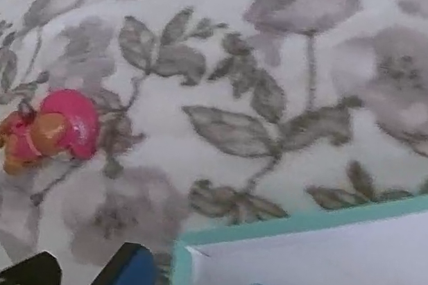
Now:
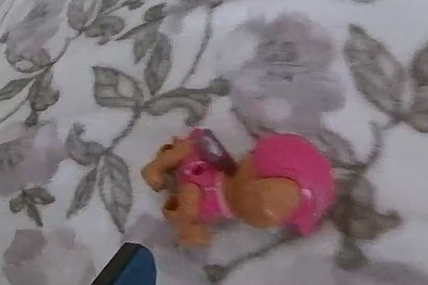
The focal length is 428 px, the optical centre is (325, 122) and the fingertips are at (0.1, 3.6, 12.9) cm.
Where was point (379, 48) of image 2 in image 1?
[142, 26]
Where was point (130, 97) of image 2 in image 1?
out of view
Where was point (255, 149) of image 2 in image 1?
[43, 101]
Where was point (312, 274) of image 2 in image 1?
[90, 185]
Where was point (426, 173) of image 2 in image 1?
[167, 103]
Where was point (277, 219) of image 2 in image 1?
[54, 143]
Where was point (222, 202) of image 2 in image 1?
[31, 144]
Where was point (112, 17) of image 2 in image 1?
out of view
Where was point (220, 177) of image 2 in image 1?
[29, 126]
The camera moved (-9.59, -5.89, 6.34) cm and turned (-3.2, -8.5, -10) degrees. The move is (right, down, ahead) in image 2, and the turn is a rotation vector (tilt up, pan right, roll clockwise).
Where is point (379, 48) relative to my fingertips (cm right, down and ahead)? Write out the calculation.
Same point in image 1: (142, 26)
Lens distortion: too large to triangulate
Depth ~ 21.2 cm
Right of the camera = (x - centre x) * depth / focal length = (379 - 325) * 21.2 / 428 = 2.7 cm
Down from the camera = (y - centre y) * depth / focal length = (48 - 122) * 21.2 / 428 = -3.7 cm
Offset = (right, down, depth) - fingertips = (2.7, -3.7, 21.2) - (0.1, 3.6, 12.9) = (2.6, -7.3, 8.3) cm
Between the fingers? no
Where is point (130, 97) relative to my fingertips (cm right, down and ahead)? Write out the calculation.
Same point in image 1: out of view, so can't triangulate
Depth ~ 21.6 cm
Right of the camera ~ -10.7 cm
Down from the camera ~ -1.4 cm
Offset = (right, down, depth) - fingertips = (-10.7, -1.4, 21.6) - (0.1, 3.6, 12.9) = (-10.8, -5.0, 8.7) cm
Between the fingers? no
